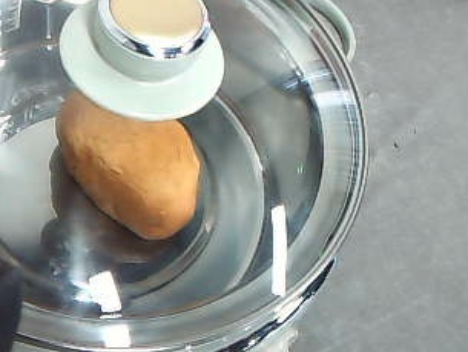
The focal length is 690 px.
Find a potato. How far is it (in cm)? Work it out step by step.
Pixel: (135, 166)
Opposite edges: (60, 150), (197, 190)
Apparent span = √((197 − 60)² + (190 − 150)²) = 143 px
Real span ≈ 7.6 cm
Distance from the camera = focal length × real span ÷ apparent span = 690 × 7.6 ÷ 143 = 36.7 cm
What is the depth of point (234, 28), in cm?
41.8
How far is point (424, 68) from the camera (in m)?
0.62
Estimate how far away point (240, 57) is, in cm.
42.9
